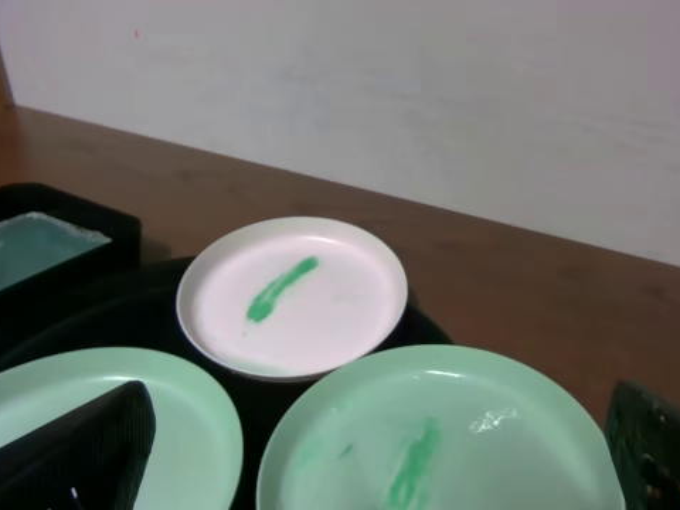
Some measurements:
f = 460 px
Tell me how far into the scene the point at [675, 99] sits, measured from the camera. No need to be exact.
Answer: The point at [675, 99] appears at a camera distance of 46 cm.
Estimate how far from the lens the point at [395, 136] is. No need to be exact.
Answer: The z-distance from the camera to the point at [395, 136] is 62 cm.
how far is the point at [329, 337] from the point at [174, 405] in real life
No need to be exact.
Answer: Going straight from the point at [174, 405] to the point at [329, 337] covers 12 cm.
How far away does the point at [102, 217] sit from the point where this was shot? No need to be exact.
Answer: Looking through the camera, the point at [102, 217] is about 47 cm away.
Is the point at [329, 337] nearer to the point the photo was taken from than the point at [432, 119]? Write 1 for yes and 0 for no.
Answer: 1
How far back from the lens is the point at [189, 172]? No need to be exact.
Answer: The z-distance from the camera to the point at [189, 172] is 69 cm.
